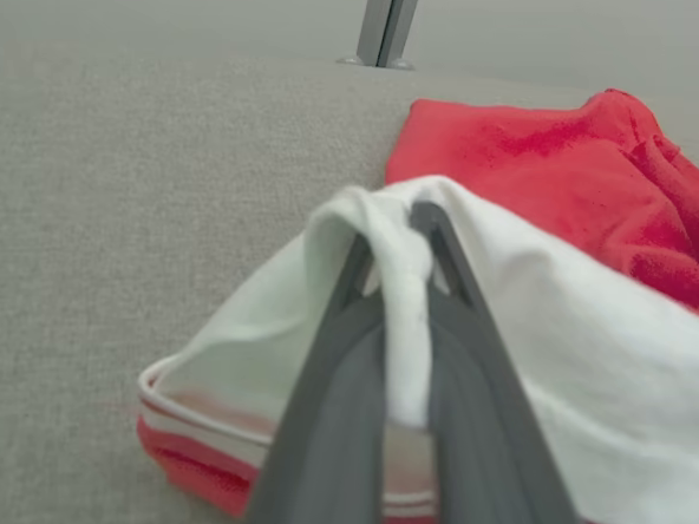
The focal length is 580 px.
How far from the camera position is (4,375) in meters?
0.185

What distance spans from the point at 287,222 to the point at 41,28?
50.8 centimetres

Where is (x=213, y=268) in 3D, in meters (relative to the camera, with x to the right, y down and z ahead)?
(-0.051, 0.002, 0.226)

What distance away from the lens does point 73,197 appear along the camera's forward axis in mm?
241

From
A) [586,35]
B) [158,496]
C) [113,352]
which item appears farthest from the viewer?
[586,35]

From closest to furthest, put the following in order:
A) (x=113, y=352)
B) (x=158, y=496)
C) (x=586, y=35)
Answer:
(x=158, y=496), (x=113, y=352), (x=586, y=35)

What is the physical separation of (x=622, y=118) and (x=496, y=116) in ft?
0.318

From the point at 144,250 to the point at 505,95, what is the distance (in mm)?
290

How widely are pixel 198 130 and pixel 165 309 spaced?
0.118 metres

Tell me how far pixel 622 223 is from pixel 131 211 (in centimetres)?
20.8

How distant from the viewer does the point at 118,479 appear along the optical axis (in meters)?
0.171

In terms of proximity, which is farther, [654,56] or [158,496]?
[654,56]

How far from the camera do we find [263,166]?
278 millimetres

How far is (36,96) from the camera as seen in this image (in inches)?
11.59

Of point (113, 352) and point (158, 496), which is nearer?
point (158, 496)

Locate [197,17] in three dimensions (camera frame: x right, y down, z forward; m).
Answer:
(-0.166, -0.266, 0.621)

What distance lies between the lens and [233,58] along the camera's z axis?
0.381 m

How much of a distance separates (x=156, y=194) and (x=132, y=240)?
0.096 ft

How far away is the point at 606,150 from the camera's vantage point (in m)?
0.302

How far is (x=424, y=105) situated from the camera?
31.1cm

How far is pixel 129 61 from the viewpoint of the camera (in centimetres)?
34.6

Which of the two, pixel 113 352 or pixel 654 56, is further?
pixel 654 56

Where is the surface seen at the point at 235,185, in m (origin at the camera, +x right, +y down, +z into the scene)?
(-0.051, -0.034, 0.263)
